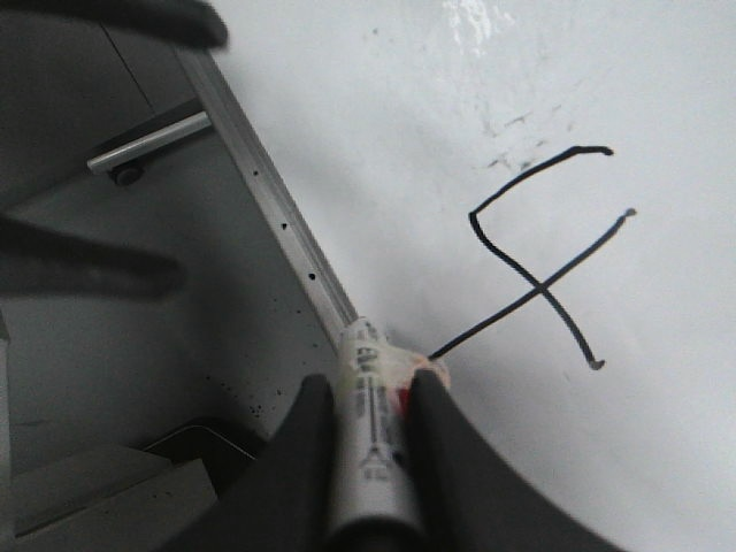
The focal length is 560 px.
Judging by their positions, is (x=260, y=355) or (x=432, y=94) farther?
(x=260, y=355)

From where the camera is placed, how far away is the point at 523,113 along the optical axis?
0.199 metres

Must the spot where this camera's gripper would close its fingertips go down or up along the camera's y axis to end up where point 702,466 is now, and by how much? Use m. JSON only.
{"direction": "down", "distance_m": 0.030}

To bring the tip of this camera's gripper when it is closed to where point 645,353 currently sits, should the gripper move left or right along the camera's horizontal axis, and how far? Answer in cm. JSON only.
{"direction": "right", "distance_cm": 8.6}

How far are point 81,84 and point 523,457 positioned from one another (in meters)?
1.173

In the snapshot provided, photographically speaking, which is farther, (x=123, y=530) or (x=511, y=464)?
(x=123, y=530)

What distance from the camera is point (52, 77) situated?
110.9 centimetres

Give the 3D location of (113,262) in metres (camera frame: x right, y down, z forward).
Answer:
(-0.058, 0.000, 0.126)

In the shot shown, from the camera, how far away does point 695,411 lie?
0.567 ft

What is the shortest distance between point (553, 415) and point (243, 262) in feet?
3.415

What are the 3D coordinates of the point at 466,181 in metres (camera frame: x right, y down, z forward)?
(0.036, -0.032, 0.215)

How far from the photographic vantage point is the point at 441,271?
224 millimetres

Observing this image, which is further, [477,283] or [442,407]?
[477,283]

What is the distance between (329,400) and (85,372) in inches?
51.34

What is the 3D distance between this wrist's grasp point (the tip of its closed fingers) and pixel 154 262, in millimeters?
65

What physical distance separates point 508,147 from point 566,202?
1.15 inches

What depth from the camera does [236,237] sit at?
3.923 ft

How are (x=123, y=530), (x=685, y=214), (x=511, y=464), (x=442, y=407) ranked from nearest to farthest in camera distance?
(x=442, y=407) → (x=685, y=214) → (x=511, y=464) → (x=123, y=530)

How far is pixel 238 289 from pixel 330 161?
3.158 feet

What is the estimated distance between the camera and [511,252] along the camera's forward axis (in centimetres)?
20.6

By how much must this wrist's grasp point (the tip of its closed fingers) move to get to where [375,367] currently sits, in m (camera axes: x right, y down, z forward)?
(0.000, -0.009, 0.009)

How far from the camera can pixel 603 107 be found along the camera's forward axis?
0.601 ft

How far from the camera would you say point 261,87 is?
0.282m

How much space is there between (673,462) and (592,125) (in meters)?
0.110

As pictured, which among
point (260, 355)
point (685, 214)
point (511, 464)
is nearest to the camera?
point (685, 214)

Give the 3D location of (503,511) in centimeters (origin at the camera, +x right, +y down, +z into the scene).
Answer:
(1.6, 3.0, 6.8)

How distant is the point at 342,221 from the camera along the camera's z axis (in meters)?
0.255
